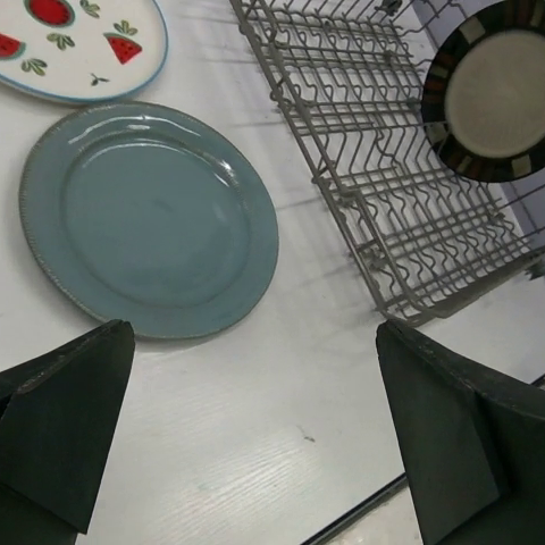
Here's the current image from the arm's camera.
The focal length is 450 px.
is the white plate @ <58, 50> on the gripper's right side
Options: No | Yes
No
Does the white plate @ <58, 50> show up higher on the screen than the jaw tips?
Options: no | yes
yes
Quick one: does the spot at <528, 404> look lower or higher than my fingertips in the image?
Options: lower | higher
lower
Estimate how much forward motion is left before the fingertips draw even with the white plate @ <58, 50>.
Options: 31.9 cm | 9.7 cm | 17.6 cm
31.9 cm
